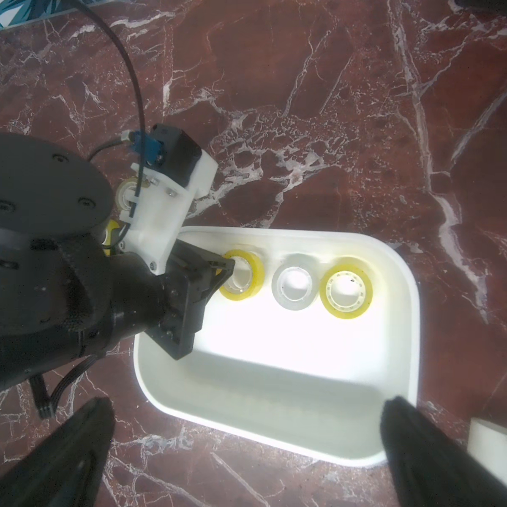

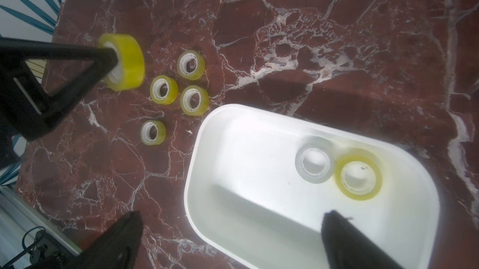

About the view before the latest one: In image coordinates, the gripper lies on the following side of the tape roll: left.
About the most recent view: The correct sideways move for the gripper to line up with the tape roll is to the left.
